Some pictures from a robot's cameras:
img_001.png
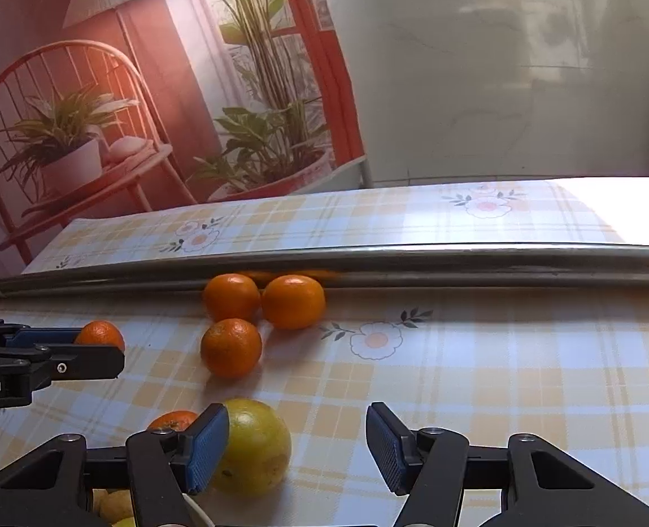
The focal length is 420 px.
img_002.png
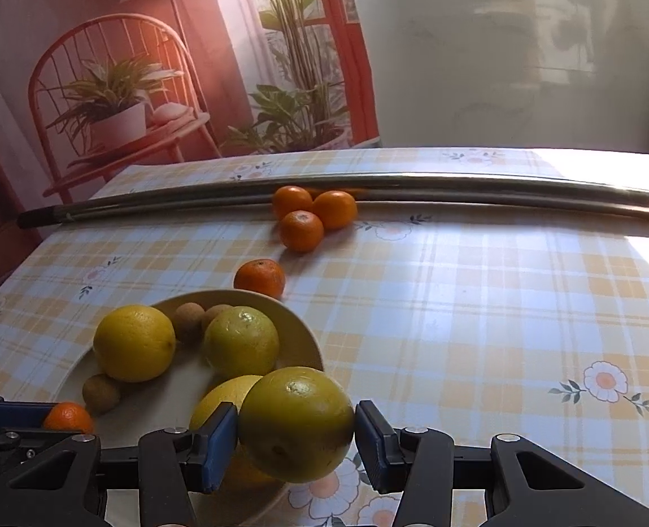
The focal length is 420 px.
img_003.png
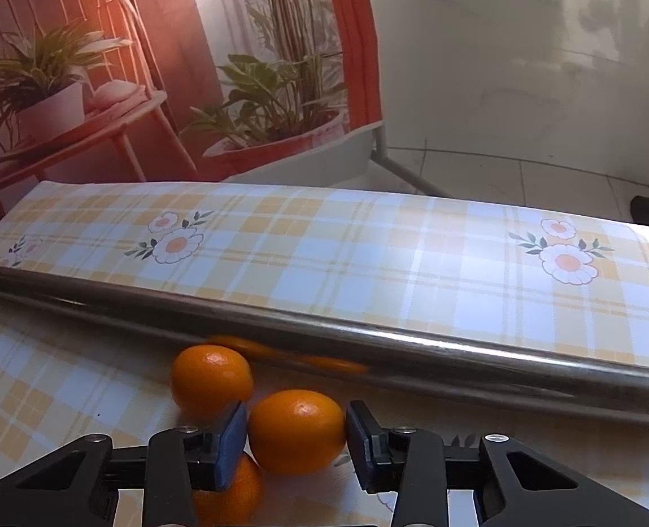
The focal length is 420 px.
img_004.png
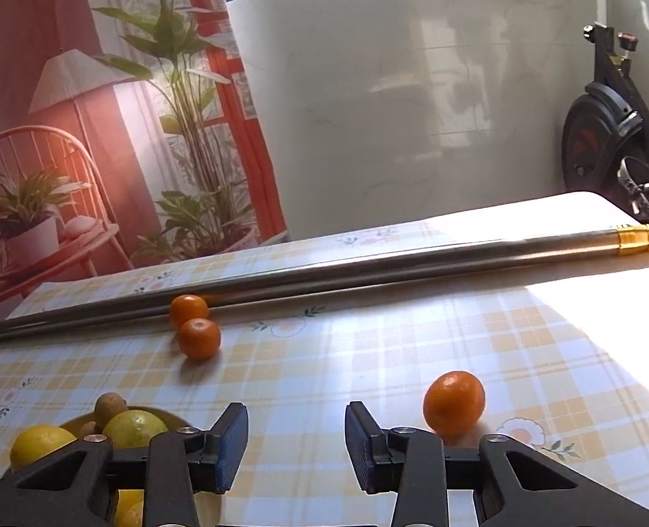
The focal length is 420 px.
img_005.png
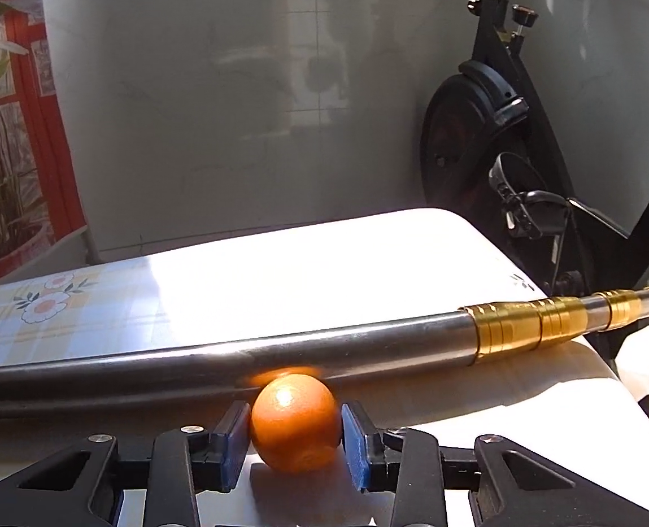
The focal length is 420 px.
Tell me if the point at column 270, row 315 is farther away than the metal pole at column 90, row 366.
Yes.

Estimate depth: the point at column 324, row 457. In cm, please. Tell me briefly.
Its depth is about 13.4 cm.

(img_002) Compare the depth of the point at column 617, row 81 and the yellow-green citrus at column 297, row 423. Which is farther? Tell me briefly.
The point at column 617, row 81, it's more distant.

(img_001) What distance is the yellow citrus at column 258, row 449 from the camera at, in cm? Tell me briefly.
16.6 cm, roughly.

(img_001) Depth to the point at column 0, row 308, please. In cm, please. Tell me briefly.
Maybe 42.1 cm.

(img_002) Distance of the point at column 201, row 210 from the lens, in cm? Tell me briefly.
Depth: 47.9 cm.

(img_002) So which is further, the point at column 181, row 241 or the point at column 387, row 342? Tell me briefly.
The point at column 181, row 241.

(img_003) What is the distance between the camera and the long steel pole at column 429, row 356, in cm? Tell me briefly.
I'd estimate 17.0 cm.

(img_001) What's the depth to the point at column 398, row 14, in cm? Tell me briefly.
About 107.5 cm from the camera.

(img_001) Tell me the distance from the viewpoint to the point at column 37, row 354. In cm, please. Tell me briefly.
15.8 cm, roughly.

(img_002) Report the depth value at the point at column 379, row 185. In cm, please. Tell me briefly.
It's roughly 39.8 cm from the lens.

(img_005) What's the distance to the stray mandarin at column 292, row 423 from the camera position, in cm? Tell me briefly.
It's 12.8 cm away.

